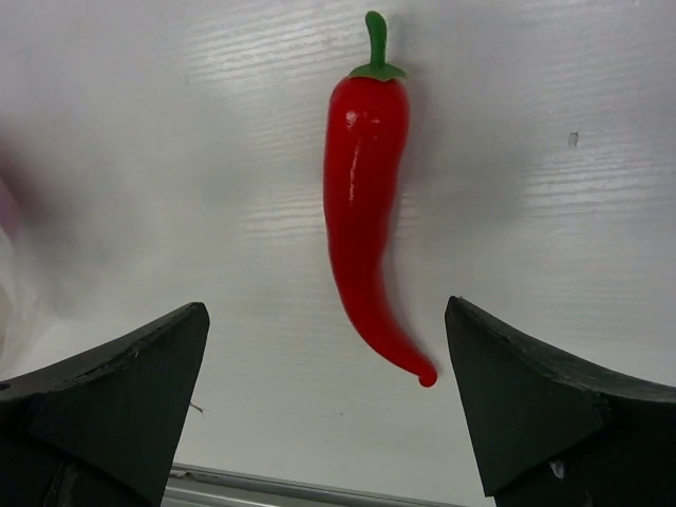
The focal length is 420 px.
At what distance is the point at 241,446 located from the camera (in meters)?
0.312

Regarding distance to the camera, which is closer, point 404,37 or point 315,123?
point 404,37

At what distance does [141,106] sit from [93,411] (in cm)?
17.0

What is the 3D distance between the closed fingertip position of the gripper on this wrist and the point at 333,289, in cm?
7.5

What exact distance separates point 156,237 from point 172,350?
14.2cm

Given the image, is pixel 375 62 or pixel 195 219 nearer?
pixel 375 62

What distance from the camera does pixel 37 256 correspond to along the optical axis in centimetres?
27.7

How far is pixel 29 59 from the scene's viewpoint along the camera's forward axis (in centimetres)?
21.0

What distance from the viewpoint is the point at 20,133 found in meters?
0.233

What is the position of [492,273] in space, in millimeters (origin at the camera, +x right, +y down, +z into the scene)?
(71, 8, 195)

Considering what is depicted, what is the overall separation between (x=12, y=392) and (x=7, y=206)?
0.245 metres

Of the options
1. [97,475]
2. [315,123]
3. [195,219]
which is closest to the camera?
[97,475]

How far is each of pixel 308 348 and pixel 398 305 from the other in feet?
0.212

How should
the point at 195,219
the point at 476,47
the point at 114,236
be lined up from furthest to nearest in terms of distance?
1. the point at 114,236
2. the point at 195,219
3. the point at 476,47

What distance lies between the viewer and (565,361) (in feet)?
0.295

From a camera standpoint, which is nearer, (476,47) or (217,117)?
(476,47)

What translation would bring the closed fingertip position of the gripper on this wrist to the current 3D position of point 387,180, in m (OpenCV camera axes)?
(0.024, -0.049, 0.016)

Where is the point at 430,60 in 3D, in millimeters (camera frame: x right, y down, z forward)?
(35, -76, 162)

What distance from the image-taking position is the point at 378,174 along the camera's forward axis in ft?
0.531

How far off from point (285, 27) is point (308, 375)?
0.621ft

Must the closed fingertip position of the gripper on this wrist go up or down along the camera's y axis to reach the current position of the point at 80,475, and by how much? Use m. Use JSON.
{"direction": "down", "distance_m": 0.022}

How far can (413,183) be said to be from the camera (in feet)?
0.610

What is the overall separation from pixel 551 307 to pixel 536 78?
0.103 m

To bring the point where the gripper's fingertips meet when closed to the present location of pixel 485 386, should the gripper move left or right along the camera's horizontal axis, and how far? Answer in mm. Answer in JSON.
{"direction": "right", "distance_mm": 44}

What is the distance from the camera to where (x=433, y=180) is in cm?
18.3

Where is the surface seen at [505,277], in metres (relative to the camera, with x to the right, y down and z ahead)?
(0.077, 0.010, 0.194)

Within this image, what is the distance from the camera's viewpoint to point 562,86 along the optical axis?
154mm
